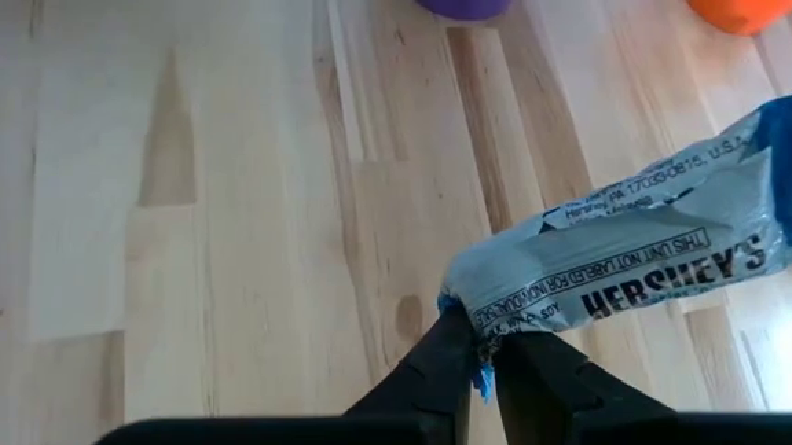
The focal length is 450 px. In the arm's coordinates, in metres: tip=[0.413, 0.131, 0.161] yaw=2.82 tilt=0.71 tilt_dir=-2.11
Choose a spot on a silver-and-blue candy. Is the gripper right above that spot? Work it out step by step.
Silver-and-blue candy: pixel (642, 261)
Going straight down, the gripper lands at: (487, 323)
Error right in the image ≈ 0.024 m
Error up in the image ≈ 0.008 m
Image right, in the arm's axes = (cos(yaw), sin(yaw)) = (cos(2.82), sin(2.82)) = (-0.949, 0.316)
Image up, in the arm's axes = (-sin(yaw), cos(yaw)) = (-0.316, -0.949)
Move = error right · image right + error up · image up = 0.024 · (-0.949, 0.316) + 0.008 · (-0.316, -0.949) = (-0.025, 0.000) m
New position = tip + move = (0.413, 0.131) + (-0.025, 0.000) = (0.388, 0.131) m
Distance to move = √((-0.025)² + 0.000²) = 0.025 m
Lined up (within 0.02 m)? 0.025 ≥ 0.02, so no
